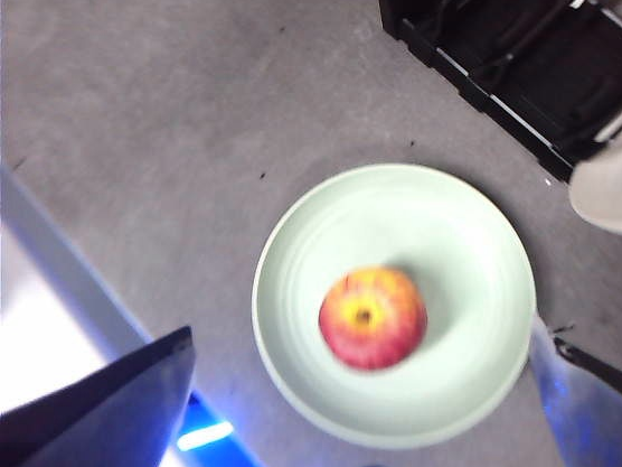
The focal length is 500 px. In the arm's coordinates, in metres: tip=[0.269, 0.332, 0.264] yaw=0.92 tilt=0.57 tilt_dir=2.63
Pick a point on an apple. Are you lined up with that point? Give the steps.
Apple: pixel (374, 319)
Spot straight below the gripper: (389, 343)
Gap right in the picture ≈ -0.010 m
Gap up in the picture ≈ 0.014 m
Picture right, in the arm's axes = (cos(yaw), sin(yaw)) = (cos(0.92), sin(0.92)) = (0.606, 0.796)
Picture up, in the arm's axes = (-sin(yaw), cos(yaw)) = (-0.796, 0.606)
Move = gap right × picture right + gap up × picture up = -0.010 × (0.606, 0.796) + 0.014 × (-0.796, 0.606) = (-0.017, 0.001) m
Target = tip + move = (0.269, 0.332) + (-0.017, 0.001) = (0.252, 0.333) m
Distance to move = √((-0.017)² + 0.001²) = 0.017 m
Lined up (within 0.02 m)? 0.017 < 0.02, so yes
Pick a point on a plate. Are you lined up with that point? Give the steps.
Plate: pixel (470, 257)
Spot straight below the gripper: (389, 343)
Gap right in the picture ≈ 0.058 m
Gap up in the picture ≈ 0.063 m
Picture right, in the arm's axes = (cos(yaw), sin(yaw)) = (cos(0.92), sin(0.92)) = (0.606, 0.796)
Picture up, in the arm's axes = (-sin(yaw), cos(yaw)) = (-0.796, 0.606)
Move = gap right × picture right + gap up × picture up = 0.058 × (0.606, 0.796) + 0.063 × (-0.796, 0.606) = (-0.015, 0.084) m
Target = tip + move = (0.269, 0.332) + (-0.015, 0.084) = (0.254, 0.416) m
Distance to move = √((-0.015)² + 0.084²) = 0.085 m
Lined up (within 0.02 m)? 0.085 ≥ 0.02, so no
